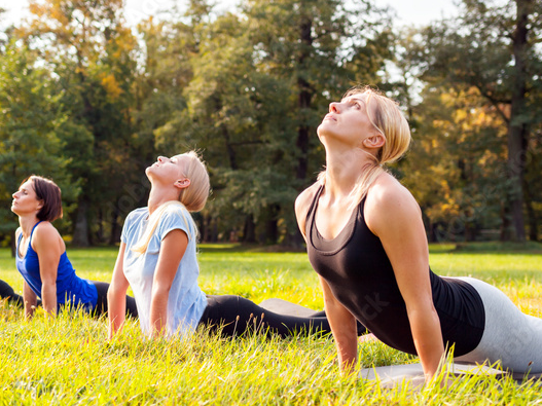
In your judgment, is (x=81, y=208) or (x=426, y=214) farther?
(x=426, y=214)

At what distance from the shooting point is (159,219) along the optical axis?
4.29 m

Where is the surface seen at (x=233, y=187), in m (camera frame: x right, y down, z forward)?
(-1.74, -0.74, 28.31)

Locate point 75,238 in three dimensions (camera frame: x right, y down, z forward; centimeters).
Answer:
(-1171, 213, 3619)

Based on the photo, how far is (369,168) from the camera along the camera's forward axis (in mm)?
3145

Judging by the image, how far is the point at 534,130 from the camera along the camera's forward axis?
29.1 m

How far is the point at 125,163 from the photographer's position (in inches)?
1485

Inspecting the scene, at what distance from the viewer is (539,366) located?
3318mm

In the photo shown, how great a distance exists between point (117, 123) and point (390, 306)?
122 ft

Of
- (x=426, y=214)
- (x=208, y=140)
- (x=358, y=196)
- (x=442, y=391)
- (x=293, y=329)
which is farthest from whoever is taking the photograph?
(x=426, y=214)

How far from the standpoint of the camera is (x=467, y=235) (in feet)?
154

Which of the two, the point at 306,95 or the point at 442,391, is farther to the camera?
the point at 306,95

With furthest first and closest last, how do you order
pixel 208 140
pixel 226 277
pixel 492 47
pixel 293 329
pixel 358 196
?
pixel 208 140 → pixel 492 47 → pixel 226 277 → pixel 293 329 → pixel 358 196

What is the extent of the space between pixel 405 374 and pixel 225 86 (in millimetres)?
26177

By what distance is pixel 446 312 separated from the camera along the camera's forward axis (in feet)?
10.2

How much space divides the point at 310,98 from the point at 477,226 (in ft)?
80.5

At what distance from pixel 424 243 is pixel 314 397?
2.81ft

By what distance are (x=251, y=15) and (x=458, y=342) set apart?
26128 millimetres

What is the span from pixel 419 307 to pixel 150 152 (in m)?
37.4

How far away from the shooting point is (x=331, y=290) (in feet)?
11.1

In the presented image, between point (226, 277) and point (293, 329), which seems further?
point (226, 277)

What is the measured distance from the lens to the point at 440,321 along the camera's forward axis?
311 centimetres

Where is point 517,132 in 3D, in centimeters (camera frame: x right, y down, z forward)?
(1117, -325, 2807)
